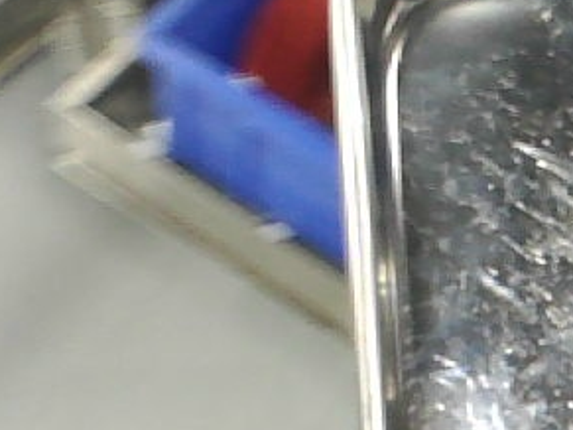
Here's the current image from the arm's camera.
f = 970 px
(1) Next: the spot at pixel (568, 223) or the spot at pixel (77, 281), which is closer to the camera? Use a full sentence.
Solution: Between the spot at pixel (77, 281) and the spot at pixel (568, 223), the nearer to the camera turns out to be the spot at pixel (568, 223).
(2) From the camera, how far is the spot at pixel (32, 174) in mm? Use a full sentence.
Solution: Judging by eye, the spot at pixel (32, 174) is 1210 mm from the camera.
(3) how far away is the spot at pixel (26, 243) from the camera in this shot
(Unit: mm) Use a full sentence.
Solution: Looking through the camera, the spot at pixel (26, 243) is about 1161 mm away.
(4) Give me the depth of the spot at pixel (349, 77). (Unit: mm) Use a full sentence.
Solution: Judging by eye, the spot at pixel (349, 77) is 164 mm from the camera.
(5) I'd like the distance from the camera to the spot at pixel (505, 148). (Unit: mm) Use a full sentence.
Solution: The camera sees the spot at pixel (505, 148) at a depth of 151 mm.
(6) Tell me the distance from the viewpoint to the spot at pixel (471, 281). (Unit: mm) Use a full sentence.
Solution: From the lens, the spot at pixel (471, 281) is about 144 mm away.
